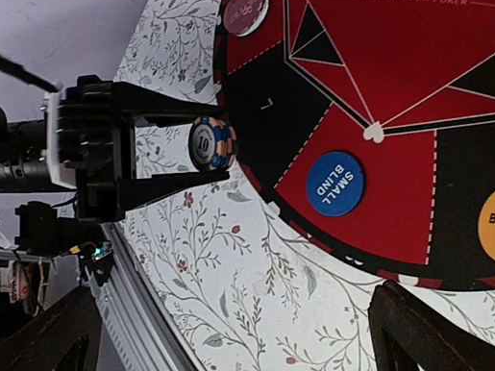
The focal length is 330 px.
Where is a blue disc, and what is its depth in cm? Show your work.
Position in the image: (336, 181)
Edges: (335, 151), (335, 216)
Span in the image = 216 - 151 = 65 px
Physical span ≈ 4.9 cm
Distance from the camera = focal length * physical span / span in the image = 330 * 4.9 / 65 = 24.9 cm
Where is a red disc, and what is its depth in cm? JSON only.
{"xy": [246, 8], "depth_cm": 33.8}
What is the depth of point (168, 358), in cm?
33.7
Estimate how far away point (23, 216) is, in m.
0.432
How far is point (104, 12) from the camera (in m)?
0.590
